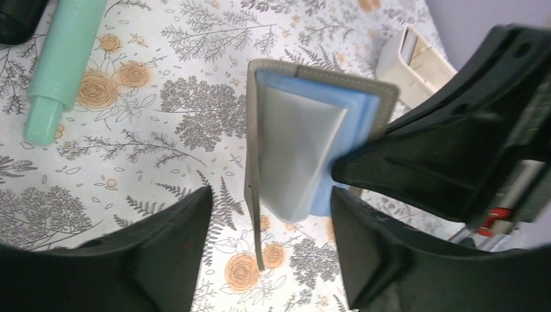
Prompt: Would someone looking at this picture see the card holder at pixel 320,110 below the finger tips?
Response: No

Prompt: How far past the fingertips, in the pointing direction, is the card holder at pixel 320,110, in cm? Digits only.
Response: 4.4

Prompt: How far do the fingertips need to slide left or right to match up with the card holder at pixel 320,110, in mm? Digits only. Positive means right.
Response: +27

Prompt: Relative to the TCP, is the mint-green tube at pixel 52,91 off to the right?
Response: No

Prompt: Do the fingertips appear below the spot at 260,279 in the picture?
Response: No

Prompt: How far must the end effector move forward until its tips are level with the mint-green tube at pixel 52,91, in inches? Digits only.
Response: 4.2

